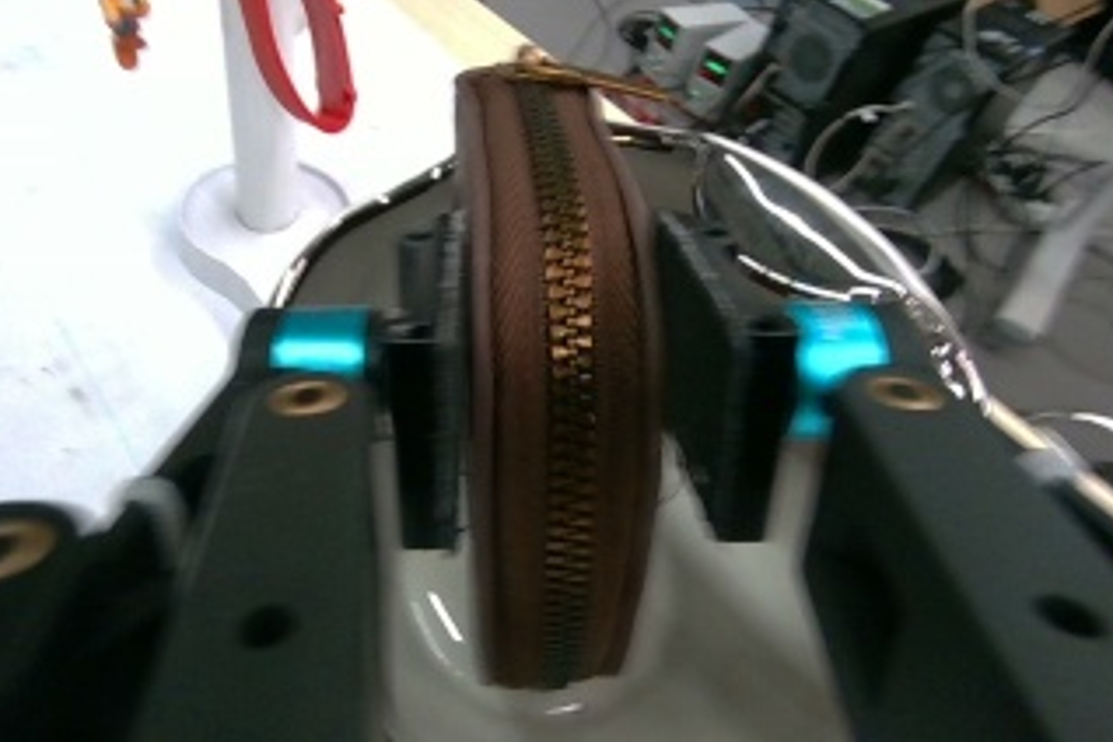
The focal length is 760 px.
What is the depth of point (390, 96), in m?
0.34
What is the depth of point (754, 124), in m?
1.49
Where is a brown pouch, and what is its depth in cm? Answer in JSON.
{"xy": [565, 313], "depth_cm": 9.7}
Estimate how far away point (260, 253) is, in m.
0.24
